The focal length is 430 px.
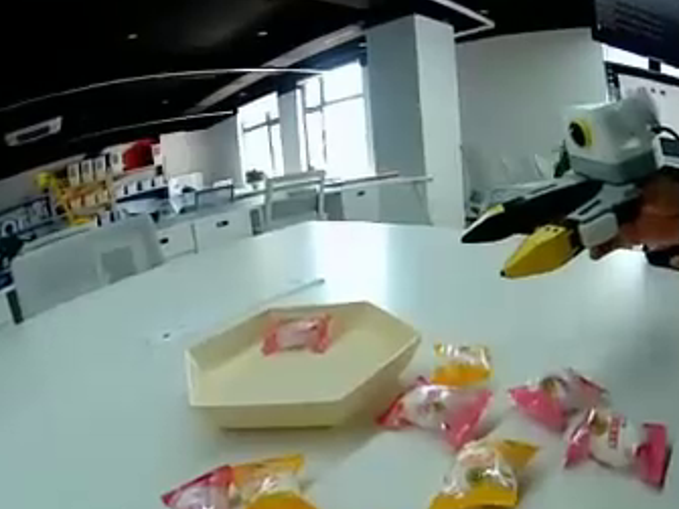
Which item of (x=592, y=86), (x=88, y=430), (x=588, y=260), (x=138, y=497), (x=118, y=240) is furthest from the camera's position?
(x=592, y=86)

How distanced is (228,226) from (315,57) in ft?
12.323

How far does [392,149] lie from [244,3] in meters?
2.169

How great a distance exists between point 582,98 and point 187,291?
4.423 m

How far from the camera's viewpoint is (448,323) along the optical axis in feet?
1.461

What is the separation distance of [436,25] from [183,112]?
427.5cm

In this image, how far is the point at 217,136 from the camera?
687.0 centimetres

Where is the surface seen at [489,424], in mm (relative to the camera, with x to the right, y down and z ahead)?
(101, 114, 261)

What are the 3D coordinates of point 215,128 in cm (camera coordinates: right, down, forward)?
(-212.7, -217.2, 685.8)

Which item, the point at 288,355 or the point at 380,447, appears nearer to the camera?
the point at 380,447

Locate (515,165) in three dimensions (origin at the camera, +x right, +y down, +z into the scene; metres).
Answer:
(1.291, -0.725, 3.028)

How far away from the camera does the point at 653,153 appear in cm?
28.0

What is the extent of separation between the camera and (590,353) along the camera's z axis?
33.2 centimetres

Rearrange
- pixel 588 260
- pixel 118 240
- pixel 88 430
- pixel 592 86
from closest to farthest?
pixel 88 430 → pixel 588 260 → pixel 118 240 → pixel 592 86

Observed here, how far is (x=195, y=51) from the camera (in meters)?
4.549

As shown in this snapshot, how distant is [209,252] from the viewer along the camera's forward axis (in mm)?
1172

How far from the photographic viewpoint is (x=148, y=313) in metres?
0.679

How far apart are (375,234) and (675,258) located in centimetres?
66.9

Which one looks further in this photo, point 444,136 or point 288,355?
point 444,136

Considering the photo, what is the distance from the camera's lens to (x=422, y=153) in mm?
3993

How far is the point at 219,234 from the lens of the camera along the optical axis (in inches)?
102.10

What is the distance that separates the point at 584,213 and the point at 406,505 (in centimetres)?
24.7

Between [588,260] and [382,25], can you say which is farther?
[382,25]
